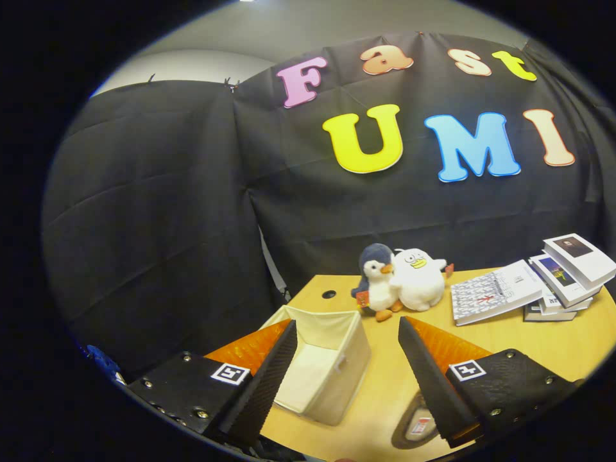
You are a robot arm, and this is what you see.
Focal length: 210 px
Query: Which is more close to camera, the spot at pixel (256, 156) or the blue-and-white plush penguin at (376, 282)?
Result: the blue-and-white plush penguin at (376, 282)
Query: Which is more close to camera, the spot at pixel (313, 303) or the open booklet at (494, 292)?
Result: the open booklet at (494, 292)
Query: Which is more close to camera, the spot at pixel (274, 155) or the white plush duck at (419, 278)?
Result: the white plush duck at (419, 278)
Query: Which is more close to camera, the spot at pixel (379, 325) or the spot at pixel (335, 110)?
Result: the spot at pixel (379, 325)
